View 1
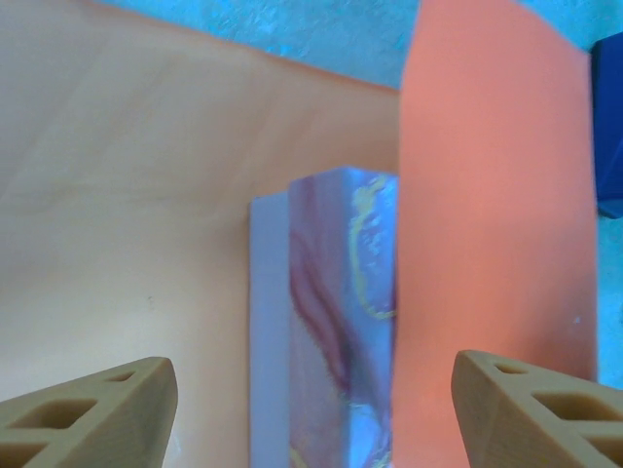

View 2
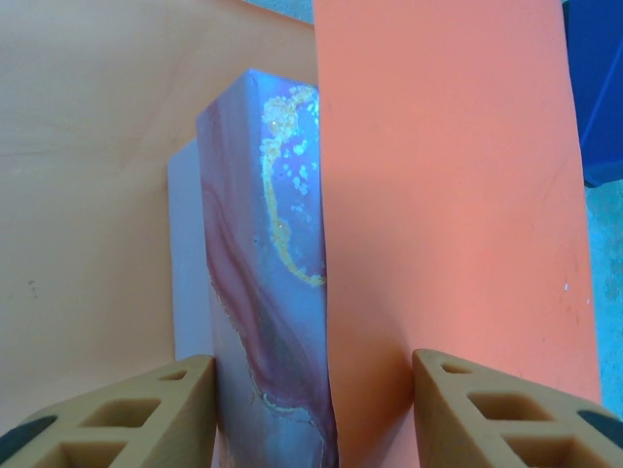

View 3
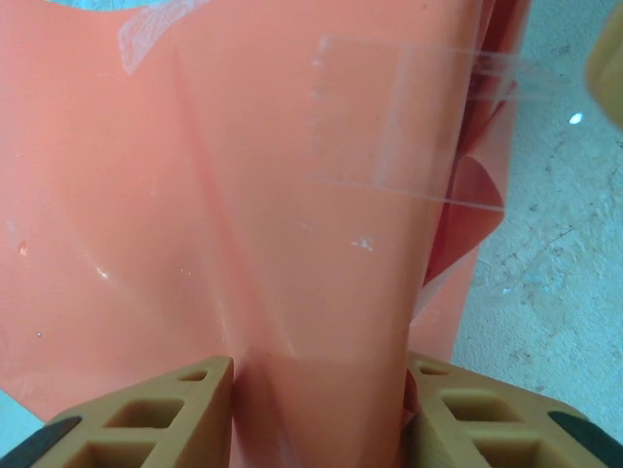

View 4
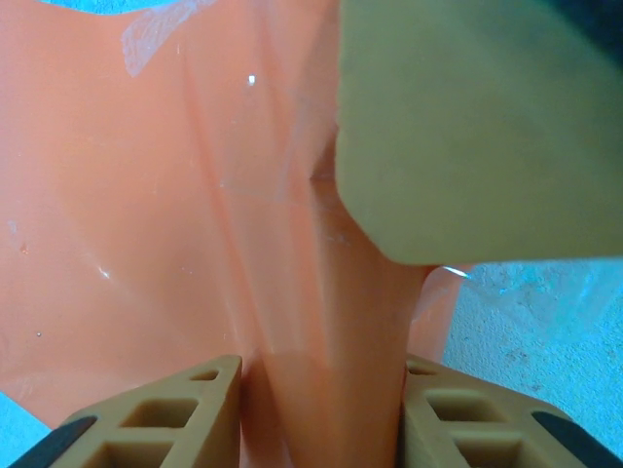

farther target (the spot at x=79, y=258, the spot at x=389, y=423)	the spot at x=79, y=258
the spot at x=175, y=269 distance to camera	4.4 inches
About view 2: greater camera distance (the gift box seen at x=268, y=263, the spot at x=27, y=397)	the spot at x=27, y=397
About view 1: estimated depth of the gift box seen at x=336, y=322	4.1 inches
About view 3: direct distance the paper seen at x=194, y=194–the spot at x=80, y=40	3.0 inches
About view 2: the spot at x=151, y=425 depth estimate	2.4 inches
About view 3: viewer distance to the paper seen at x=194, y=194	4.3 inches
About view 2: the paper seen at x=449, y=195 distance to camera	4.2 inches
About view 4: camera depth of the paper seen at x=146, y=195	4.7 inches
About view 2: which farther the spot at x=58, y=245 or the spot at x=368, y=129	the spot at x=58, y=245
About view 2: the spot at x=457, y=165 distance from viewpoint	4.3 inches
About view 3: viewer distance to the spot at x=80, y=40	5.1 inches
